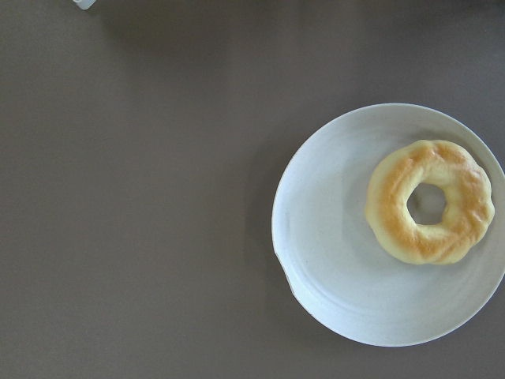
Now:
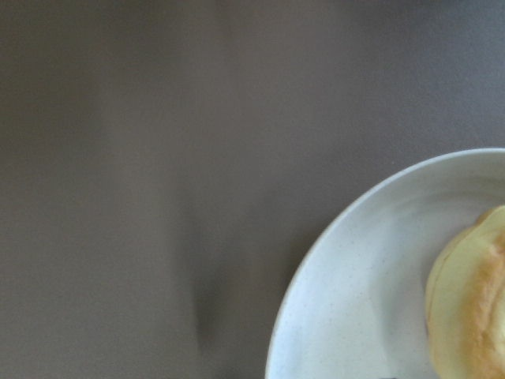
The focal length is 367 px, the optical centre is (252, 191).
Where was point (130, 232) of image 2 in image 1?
[227, 114]
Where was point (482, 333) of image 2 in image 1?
[390, 195]
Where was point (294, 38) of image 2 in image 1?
[333, 33]
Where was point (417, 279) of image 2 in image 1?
[370, 173]
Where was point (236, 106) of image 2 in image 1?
[294, 62]
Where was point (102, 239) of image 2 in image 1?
[213, 114]
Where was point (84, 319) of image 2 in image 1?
[195, 151]
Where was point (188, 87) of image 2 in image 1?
[272, 48]
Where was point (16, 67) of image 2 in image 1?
[191, 21]
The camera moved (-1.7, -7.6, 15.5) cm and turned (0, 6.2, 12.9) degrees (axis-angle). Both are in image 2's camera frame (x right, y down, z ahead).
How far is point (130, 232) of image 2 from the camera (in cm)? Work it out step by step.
Match in image 1: (227, 114)
Lens distortion: small
With the camera's turn undone = (227, 114) rotated by (0, -6.2, -12.9) degrees = (170, 125)
Parallax in y = 125 - 232 = -107 px
Pixels from centre = 125 - 191 = -66 px
Depth = (focal length * move down - pixels from centre * move ahead) / parallax = (367 * (-7.6) - (-66) * 15.5) / (-107) = (-2789.2 - (-1023)) / (-107) = -1766.2 / (-107) = 16.5 cm
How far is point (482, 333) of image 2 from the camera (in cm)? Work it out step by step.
Match in image 1: (390, 195)
Lens distortion: small
With the camera's turn undone = (390, 195) rotated by (0, -6.2, -12.9) degrees = (344, 169)
Parallax in y = 169 - 333 = -164 px
Pixels from centre = 169 - 191 = -22 px
Depth = (focal length * move down - pixels from centre * move ahead) / parallax = (367 * (-7.6) - (-22) * 15.5) / (-164) = (-2789.2 - (-341)) / (-164) = -2448.2 / (-164) = 14.9 cm
